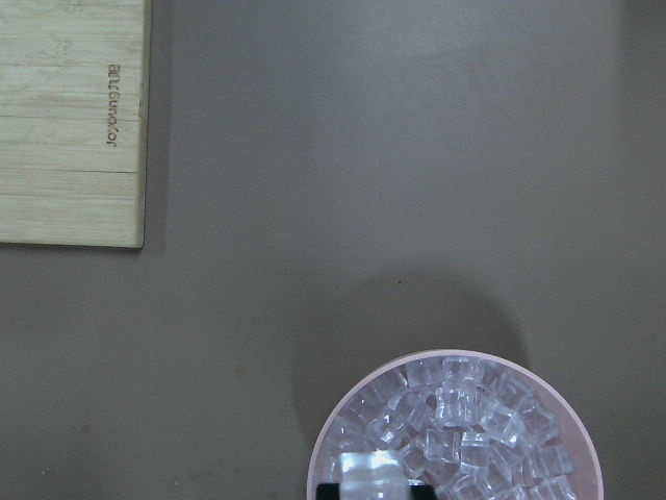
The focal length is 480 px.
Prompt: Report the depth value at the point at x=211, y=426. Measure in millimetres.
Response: 430

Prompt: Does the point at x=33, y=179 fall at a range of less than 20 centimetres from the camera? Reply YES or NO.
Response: NO

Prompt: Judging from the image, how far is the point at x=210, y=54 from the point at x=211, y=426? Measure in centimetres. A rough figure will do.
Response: 33

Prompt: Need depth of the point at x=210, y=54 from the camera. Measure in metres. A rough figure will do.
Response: 0.42

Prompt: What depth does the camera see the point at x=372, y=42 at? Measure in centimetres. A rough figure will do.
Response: 42

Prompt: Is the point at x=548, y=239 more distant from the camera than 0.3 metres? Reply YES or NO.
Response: YES

